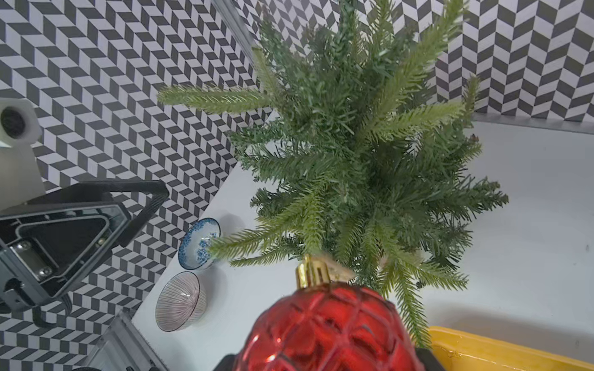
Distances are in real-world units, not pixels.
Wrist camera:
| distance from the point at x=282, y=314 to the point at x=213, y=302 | 580 mm |
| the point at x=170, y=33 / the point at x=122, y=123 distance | 217 mm |
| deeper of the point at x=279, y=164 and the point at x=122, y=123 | The point at x=122, y=123 |
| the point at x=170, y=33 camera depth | 663 mm |
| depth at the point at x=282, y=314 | 73 mm |
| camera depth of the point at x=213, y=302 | 589 mm |
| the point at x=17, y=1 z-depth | 491 mm |
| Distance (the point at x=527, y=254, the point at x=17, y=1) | 886 mm |
